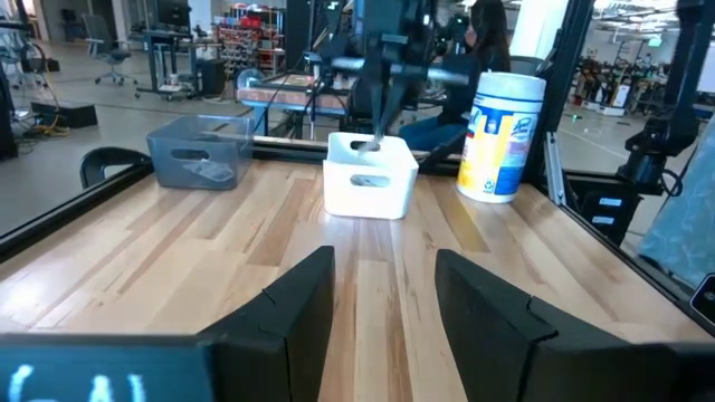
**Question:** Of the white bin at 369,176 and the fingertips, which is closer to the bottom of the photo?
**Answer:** the fingertips

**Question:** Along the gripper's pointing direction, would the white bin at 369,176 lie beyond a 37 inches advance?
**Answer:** nope

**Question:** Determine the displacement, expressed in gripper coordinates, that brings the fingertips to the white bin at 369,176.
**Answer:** right by 0.1 inches, then down by 3.5 inches, then forward by 16.4 inches

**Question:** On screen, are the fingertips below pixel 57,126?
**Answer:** yep

